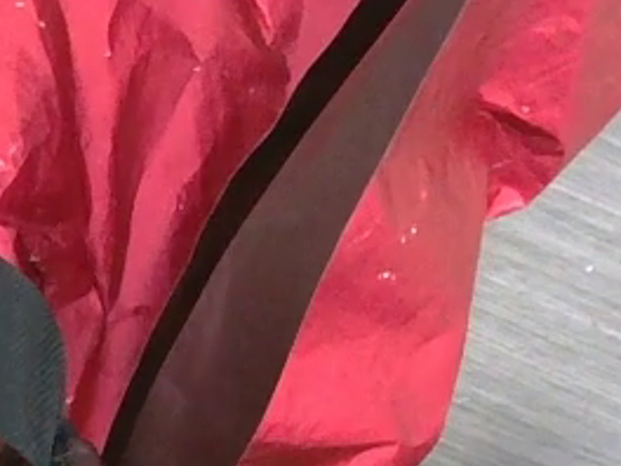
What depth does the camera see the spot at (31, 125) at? 24.5 cm
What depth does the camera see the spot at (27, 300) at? 13.8 cm
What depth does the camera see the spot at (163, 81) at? 25.4 cm
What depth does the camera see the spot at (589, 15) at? 26.0 cm
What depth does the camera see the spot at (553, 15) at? 25.6 cm
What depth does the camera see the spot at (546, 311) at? 40.5 cm
